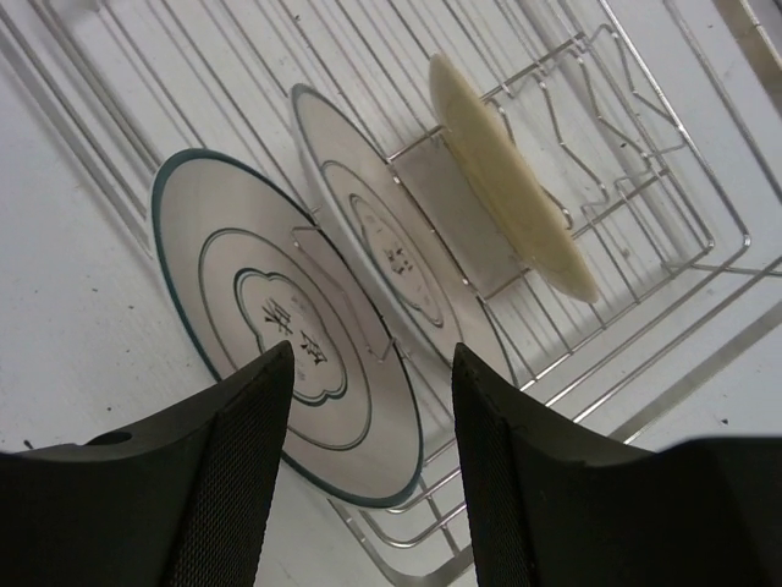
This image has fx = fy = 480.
how much to nudge the hand left or right for the rack at (x=137, y=82)
(in metres) -> left: 0.160 m
how much to nudge the hand left or right for the tan plate at (x=501, y=177)
(in metres) -> right: 0.051 m
how much to nudge the hand left or right for the white plate at (x=257, y=278)
(in metres) -> left: 0.057 m
If we only count the gripper's forward direction, how far is the tan plate at (x=501, y=177) from the fingertips (metres)? -> around 0.082 m
How much approach distance remains between the fingertips and the white plate at (x=257, y=278) (metres)? -> around 0.068 m
Forward distance along the approach axis, fingertips to the rack at (x=137, y=82) (metres)? -> around 0.221 m
